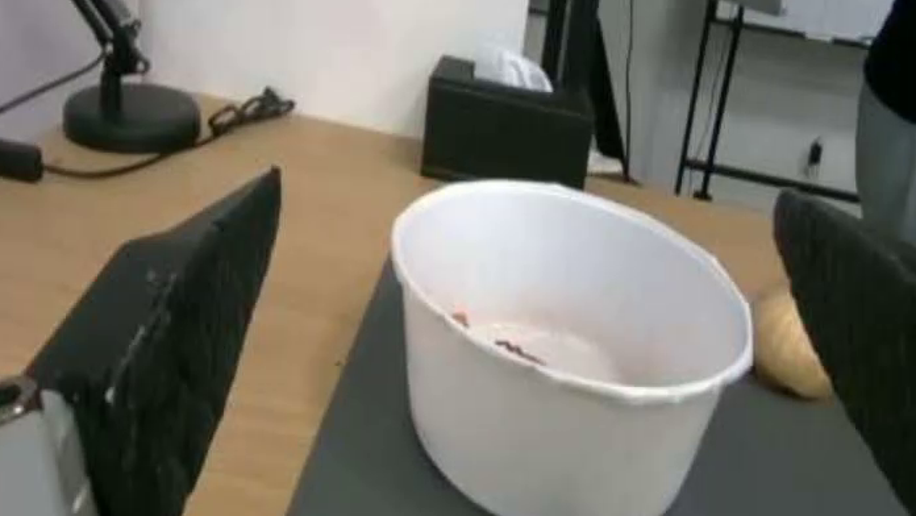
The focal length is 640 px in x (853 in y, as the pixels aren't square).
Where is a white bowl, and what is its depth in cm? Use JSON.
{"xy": [575, 442], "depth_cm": 31.7}
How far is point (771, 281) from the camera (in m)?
0.67
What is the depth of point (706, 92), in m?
2.80
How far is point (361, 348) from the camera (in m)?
0.47
